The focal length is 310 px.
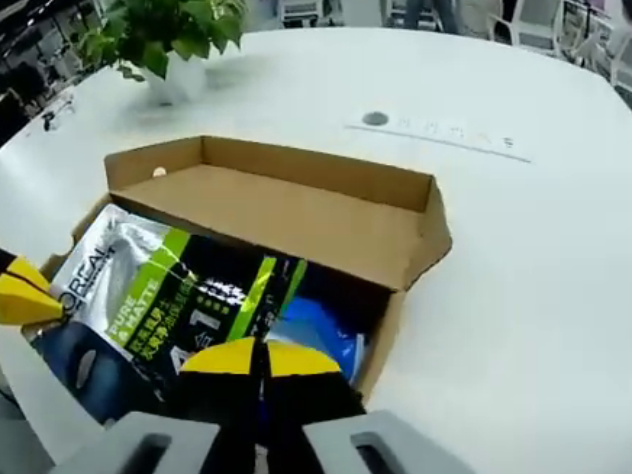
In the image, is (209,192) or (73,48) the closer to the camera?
(209,192)

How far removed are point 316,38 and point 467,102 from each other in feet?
1.78

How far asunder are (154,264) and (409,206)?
0.793ft

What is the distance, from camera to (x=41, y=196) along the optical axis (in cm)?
45.6

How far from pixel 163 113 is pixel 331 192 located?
48.8 cm

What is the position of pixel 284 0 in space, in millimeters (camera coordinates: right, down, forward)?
(-219, -2546, 2585)

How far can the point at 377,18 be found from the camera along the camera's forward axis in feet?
7.78

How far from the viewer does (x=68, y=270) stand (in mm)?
148

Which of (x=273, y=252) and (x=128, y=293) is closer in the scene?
(x=128, y=293)

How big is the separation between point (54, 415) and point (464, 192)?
1.712 ft

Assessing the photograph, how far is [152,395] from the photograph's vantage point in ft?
0.40

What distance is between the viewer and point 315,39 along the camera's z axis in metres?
0.77

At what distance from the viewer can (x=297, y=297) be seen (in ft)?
0.68

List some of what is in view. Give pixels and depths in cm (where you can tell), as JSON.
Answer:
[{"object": "round cable grommet", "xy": [376, 121]}, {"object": "open cardboard shoe box", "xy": [287, 205], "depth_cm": 28.7}, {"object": "potted plant", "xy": [164, 16], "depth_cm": 42.0}]

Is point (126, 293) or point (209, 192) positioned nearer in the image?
point (126, 293)

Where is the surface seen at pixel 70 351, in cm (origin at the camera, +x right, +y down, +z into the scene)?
(-13.6, 7.2, 12.5)

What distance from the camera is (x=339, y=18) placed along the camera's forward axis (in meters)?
2.63

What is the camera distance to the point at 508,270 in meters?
0.26
